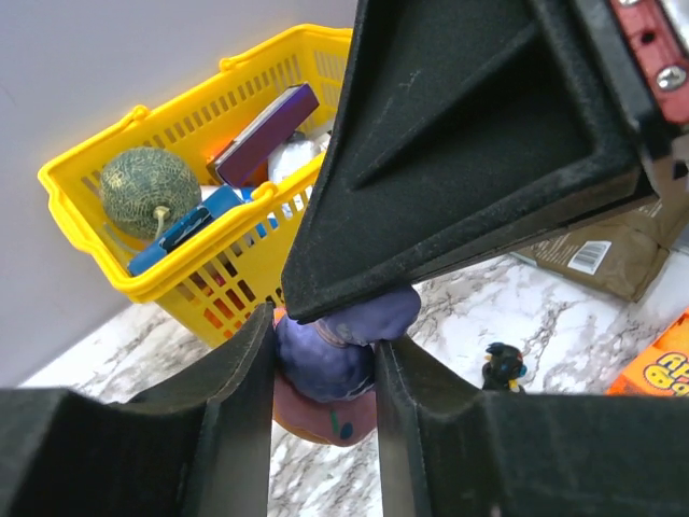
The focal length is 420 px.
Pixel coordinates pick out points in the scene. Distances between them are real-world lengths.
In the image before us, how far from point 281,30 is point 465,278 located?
47.9 centimetres

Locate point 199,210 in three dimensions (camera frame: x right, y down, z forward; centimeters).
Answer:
(-12.9, -4.6, 36.7)

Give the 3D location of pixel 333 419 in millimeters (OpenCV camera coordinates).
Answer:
(-5, 54, 145)

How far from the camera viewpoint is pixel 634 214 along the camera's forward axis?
52.6 cm

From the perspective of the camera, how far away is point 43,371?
2.049 feet

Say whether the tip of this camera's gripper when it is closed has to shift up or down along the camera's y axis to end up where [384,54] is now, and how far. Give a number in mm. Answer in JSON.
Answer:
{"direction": "up", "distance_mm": 63}

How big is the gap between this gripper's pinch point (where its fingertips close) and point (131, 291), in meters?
0.256

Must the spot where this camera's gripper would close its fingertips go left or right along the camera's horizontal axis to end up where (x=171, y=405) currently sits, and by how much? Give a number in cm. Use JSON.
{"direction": "left", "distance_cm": 2.2}

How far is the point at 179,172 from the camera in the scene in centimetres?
52.9

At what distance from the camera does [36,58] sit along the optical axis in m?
0.477

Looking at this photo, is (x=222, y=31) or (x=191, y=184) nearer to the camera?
(x=191, y=184)

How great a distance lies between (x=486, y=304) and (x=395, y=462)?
49.9 centimetres

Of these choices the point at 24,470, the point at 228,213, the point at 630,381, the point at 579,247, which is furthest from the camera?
the point at 579,247

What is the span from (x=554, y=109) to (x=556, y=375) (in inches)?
18.58

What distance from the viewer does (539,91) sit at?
66 mm

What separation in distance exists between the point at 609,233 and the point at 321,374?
53.0 centimetres

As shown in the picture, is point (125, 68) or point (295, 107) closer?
point (125, 68)

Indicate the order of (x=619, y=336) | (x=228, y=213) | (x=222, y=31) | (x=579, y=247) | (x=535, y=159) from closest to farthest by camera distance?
(x=535, y=159) → (x=228, y=213) → (x=619, y=336) → (x=579, y=247) → (x=222, y=31)

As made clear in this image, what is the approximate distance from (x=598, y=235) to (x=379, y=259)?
0.545 m

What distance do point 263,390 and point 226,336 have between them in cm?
38.0

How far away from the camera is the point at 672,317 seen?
47.9cm

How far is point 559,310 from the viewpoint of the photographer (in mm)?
515

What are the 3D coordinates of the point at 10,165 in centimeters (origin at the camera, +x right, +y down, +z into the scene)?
(-40.7, -11.9, 50.3)

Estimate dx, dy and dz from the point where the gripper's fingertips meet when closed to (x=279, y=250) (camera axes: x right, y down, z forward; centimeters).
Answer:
(-6.6, -3.3, 30.2)

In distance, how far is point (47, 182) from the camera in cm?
49.2

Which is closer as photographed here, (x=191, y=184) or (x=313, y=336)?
(x=313, y=336)

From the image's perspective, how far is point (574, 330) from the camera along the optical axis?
494 millimetres
